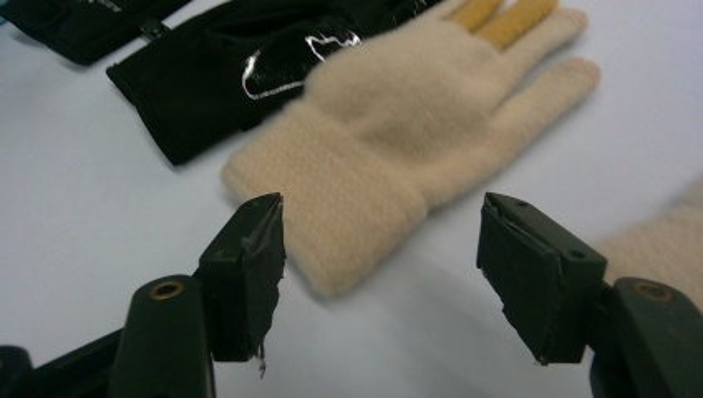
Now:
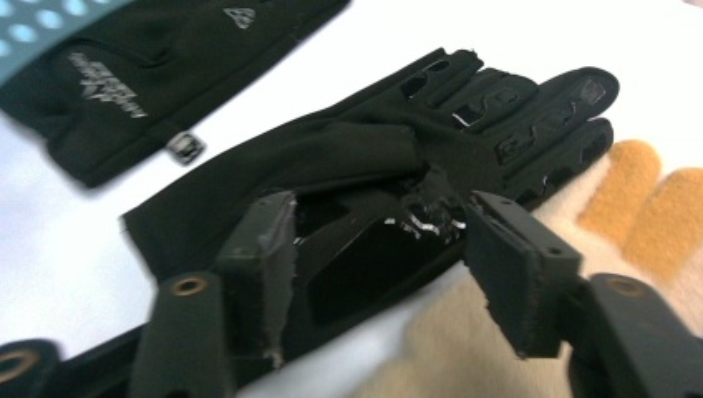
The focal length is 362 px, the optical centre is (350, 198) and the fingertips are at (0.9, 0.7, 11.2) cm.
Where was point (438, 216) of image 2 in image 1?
[339, 30]
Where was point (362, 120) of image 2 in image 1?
out of view
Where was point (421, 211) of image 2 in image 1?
[327, 30]
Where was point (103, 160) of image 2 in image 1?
[92, 39]
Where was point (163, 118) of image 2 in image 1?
[138, 12]
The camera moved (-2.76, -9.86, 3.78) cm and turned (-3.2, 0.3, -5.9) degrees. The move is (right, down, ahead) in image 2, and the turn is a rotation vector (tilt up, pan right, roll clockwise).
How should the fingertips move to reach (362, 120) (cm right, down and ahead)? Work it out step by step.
Match in image 1: out of view, so can't triangulate
Depth ≈ 15.7 cm
Right of the camera = (x − centre x) × depth / focal length = (362 − 350) × 15.7 / 362 = 0.5 cm
Down from the camera = (y − centre y) × depth / focal length = (120 − 198) × 15.7 / 362 = -3.4 cm
Offset = (right, down, depth) − fingertips = (0.5, -3.4, 15.7) − (0.9, 0.7, 11.2) = (-0.4, -4.1, 4.5) cm
Between the fingers? no
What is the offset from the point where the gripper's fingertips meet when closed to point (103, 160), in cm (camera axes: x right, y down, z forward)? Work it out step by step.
Match in image 1: (92, 39)
Lens distortion: small
With the camera's turn undone = (92, 39) rotated by (3.2, -0.3, 5.9) degrees = (101, -13)
Disparity in y = -13 − 160 = -173 px
Pixels from centre = -13 − 198 = -211 px
Depth = (focal length × move down − pixels from centre × move ahead) / disparity = (362 × (-9.86) − (-211) × 3.78) / (-173) = (-3569.32 − (-797.58)) / (-173) = -2771.74 / (-173) = 16.0 cm
Right of the camera ≈ -11.1 cm
Down from the camera ≈ -1.7 cm
Offset = (right, down, depth) − fingertips = (-11.1, -1.7, 16.0) − (0.9, 0.7, 11.2) = (-12.0, -2.4, 4.8) cm
Between the fingers? no
